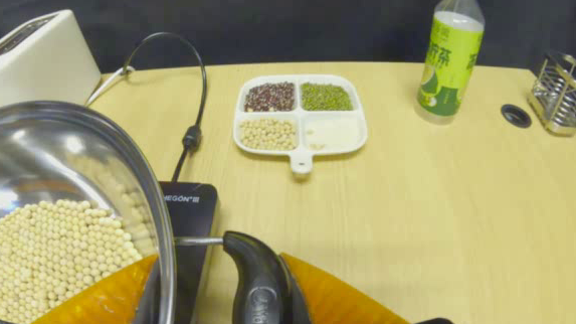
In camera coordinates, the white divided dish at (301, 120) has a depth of 15.8 inches.
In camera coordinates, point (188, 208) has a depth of 10.7 inches.
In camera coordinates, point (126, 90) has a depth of 18.9 inches.
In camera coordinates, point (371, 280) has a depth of 10.6 inches.
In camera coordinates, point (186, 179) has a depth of 14.0 inches.
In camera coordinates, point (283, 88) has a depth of 17.8 inches.
